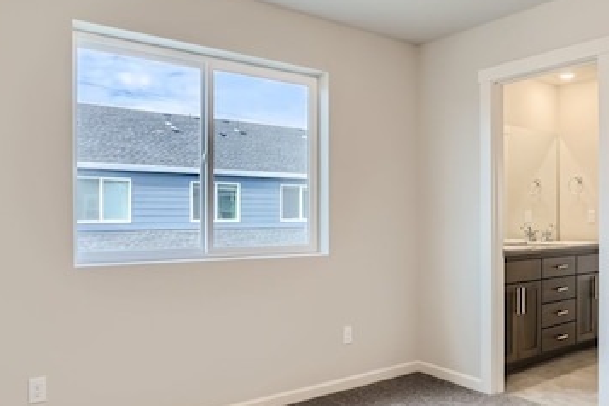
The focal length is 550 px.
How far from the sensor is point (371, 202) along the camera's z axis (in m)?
3.84

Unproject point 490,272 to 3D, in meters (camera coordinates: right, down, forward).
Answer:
(1.23, 0.46, 3.47)

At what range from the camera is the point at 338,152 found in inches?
146

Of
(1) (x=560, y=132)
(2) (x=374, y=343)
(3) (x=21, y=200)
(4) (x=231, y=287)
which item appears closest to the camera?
(3) (x=21, y=200)

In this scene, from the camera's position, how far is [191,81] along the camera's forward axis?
3.29 meters

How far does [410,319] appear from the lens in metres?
4.04

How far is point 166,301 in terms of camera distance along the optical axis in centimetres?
302

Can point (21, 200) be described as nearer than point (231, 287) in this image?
Yes

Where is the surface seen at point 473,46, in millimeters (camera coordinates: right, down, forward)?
(1151, -1053, 3651)

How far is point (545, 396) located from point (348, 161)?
80.1 inches

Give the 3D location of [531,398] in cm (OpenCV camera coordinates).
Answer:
(147, 127, 335)

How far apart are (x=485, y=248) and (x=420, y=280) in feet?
2.34

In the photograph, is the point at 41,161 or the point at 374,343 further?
the point at 374,343

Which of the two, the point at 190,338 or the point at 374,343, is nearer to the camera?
the point at 190,338

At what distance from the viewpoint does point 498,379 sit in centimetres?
347

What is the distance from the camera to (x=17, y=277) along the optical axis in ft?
8.64

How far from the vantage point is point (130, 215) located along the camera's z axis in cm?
305

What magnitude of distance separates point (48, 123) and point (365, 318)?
2.27 meters

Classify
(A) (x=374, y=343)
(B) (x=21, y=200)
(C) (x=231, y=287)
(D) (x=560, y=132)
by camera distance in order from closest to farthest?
(B) (x=21, y=200)
(C) (x=231, y=287)
(A) (x=374, y=343)
(D) (x=560, y=132)

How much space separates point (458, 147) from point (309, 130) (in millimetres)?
1037

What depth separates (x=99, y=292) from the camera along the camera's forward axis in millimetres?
2835

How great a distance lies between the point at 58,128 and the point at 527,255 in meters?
3.15

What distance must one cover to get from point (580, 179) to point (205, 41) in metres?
3.81
